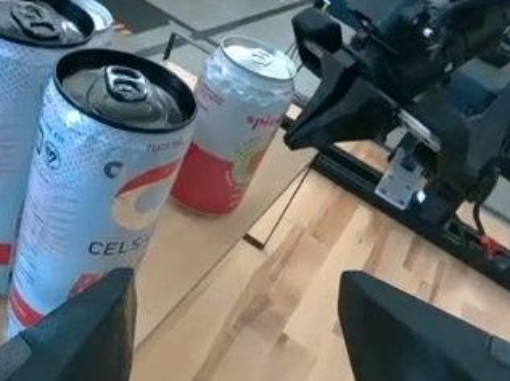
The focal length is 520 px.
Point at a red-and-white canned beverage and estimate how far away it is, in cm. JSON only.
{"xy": [245, 84], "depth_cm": 33.3}
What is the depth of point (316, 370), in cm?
51.5
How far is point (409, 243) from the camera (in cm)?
73.8
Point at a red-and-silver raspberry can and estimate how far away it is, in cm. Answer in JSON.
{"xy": [20, 24], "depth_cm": 20.4}
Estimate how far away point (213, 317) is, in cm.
52.5
